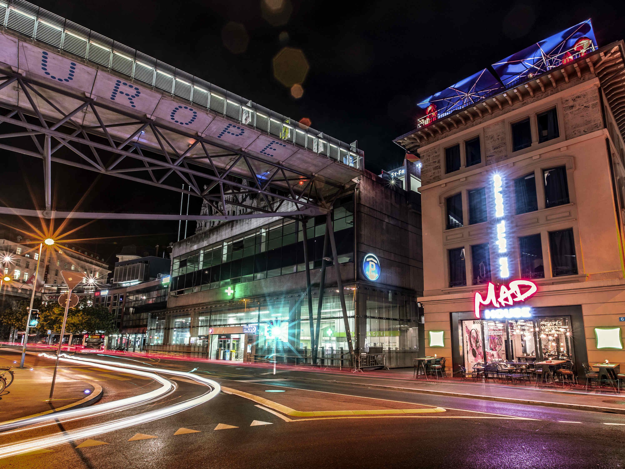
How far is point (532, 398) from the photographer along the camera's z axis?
1338 centimetres

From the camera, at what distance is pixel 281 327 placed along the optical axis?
38000mm

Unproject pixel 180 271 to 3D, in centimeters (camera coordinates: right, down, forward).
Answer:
(-1945, 553, 5775)

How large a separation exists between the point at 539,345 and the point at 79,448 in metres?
21.0

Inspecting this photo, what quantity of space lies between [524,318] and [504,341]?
1.87m

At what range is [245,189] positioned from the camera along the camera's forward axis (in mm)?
27594

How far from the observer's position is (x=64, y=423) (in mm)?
8609

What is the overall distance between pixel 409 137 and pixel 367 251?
10367mm

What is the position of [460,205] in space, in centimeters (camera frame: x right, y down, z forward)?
(974, -193, 2564)

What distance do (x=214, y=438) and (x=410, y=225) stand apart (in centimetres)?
3499

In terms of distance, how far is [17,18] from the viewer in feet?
56.6

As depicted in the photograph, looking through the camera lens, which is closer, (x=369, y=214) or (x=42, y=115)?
(x=42, y=115)

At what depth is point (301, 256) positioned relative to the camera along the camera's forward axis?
124ft

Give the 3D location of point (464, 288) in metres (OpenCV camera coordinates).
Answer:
(9.32, 3.32, 23.97)

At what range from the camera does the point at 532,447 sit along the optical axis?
271 inches

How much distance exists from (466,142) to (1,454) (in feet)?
88.0

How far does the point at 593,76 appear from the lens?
68.4 feet

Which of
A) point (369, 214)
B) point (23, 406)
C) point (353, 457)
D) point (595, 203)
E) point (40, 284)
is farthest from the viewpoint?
point (40, 284)

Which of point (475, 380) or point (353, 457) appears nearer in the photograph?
point (353, 457)

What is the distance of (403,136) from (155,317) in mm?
50762

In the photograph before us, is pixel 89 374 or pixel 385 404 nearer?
pixel 385 404

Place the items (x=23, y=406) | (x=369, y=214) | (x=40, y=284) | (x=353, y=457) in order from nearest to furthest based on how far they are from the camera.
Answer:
(x=353, y=457)
(x=23, y=406)
(x=369, y=214)
(x=40, y=284)

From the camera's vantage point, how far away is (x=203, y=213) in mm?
70750
